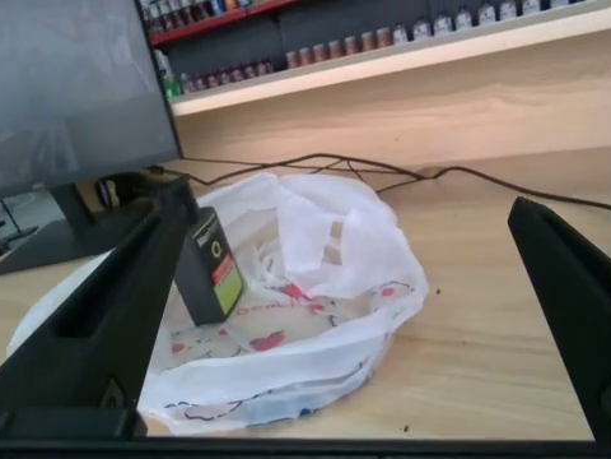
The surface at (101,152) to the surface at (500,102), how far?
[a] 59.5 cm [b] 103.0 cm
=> [a]
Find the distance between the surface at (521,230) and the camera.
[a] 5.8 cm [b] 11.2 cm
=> [b]
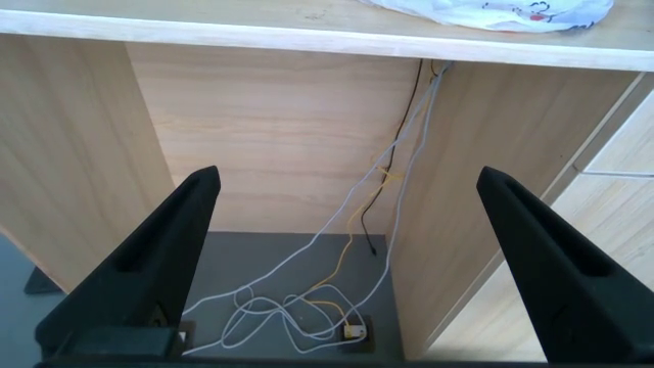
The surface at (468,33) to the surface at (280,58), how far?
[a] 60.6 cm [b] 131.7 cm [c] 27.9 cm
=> [a]
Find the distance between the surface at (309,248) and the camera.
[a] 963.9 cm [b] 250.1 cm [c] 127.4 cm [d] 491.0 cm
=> [c]
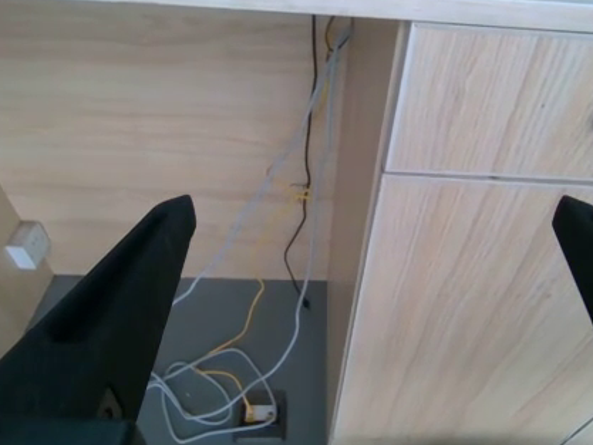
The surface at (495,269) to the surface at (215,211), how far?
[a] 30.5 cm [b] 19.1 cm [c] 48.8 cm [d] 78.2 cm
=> [d]
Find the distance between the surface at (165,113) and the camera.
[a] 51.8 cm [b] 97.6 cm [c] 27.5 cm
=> [b]
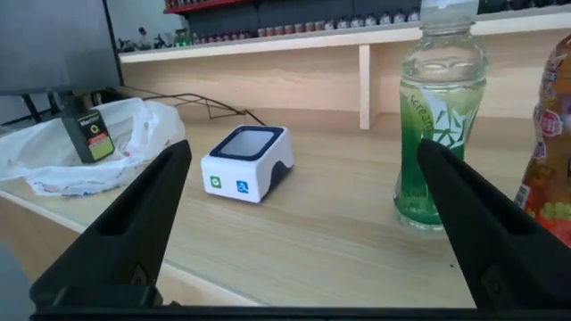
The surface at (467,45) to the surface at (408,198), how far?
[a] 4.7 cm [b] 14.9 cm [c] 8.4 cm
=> [b]
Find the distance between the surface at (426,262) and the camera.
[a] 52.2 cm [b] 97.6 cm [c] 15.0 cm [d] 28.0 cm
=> [d]
